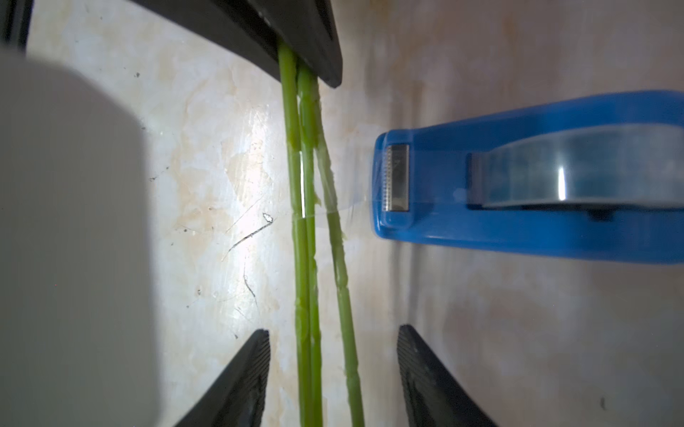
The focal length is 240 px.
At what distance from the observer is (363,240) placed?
0.139 meters

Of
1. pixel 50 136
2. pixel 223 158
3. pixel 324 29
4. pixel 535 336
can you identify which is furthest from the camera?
pixel 50 136

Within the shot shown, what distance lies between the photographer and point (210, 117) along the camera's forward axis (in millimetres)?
161

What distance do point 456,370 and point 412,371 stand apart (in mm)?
67

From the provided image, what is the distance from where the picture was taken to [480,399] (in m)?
0.123

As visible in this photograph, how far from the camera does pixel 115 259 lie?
169 mm

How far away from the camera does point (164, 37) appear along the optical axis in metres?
0.172

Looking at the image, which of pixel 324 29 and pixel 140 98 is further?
pixel 140 98

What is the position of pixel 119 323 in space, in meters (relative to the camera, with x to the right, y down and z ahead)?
(-0.149, 0.076, 0.166)

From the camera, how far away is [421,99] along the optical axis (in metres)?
0.137

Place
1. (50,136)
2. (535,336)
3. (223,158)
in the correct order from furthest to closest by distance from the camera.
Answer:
1. (50,136)
2. (223,158)
3. (535,336)

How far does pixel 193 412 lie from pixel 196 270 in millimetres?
112

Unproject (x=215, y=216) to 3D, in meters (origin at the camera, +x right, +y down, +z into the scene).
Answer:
(-0.077, 0.007, 0.157)

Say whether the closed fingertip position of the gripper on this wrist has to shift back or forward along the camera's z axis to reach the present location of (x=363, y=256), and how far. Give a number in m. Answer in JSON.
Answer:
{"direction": "forward", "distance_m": 0.043}

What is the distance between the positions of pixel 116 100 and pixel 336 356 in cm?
22.7

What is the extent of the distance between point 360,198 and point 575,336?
0.405ft

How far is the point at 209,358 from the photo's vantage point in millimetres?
152

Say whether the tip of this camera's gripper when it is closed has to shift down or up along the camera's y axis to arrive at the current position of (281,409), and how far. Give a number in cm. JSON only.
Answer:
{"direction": "down", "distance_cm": 6.2}

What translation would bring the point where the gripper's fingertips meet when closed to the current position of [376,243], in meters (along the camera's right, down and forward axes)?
(0.024, -0.031, 0.042)

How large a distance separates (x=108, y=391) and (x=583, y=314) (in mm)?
290

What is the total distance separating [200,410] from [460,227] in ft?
0.345

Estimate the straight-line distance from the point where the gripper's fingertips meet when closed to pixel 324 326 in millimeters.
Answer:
47

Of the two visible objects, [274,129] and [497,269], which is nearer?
[497,269]

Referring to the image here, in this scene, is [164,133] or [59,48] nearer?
[164,133]

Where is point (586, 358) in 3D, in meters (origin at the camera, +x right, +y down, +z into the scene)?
(0.123, 0.069, 0.116)

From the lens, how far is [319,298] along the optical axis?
0.141 meters

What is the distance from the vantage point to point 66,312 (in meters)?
0.175
